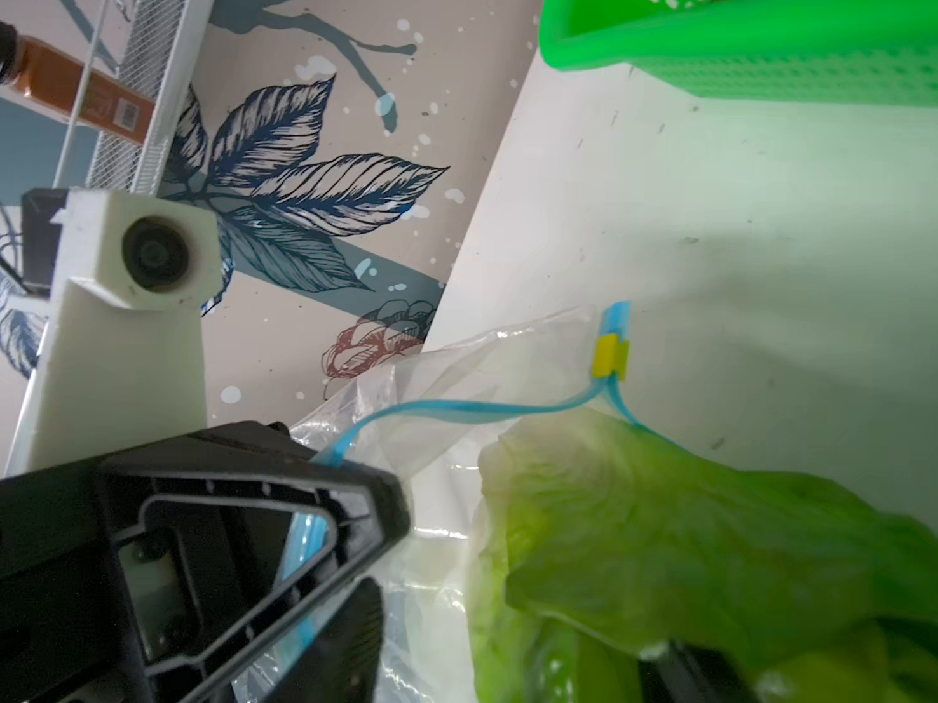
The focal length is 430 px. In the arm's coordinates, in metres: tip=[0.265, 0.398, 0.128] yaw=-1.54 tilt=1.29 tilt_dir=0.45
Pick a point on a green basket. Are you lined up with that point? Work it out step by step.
Green basket: at (881, 37)
Where the gripper would land if lowered straight down: (781, 630)
Error right in the picture ≈ 0.102 m
Error up in the picture ≈ 0.094 m
Picture right, in the arm's axes = (cos(yaw), sin(yaw)) = (cos(-1.54), sin(-1.54)) = (0.031, -1.000)
Picture up, in the arm's axes = (-sin(yaw), cos(yaw)) = (1.000, 0.031)
Move = error right × picture right + error up × picture up = 0.102 × (0.031, -1.000) + 0.094 × (1.000, 0.031) = (0.097, -0.099) m
New position = tip + move = (0.265, 0.398) + (0.097, -0.099) = (0.362, 0.299) m
Length of the move = √(0.097² + (-0.099)²) = 0.139 m
Lined up (within 0.02 m)? 0.139 ≥ 0.02, so no
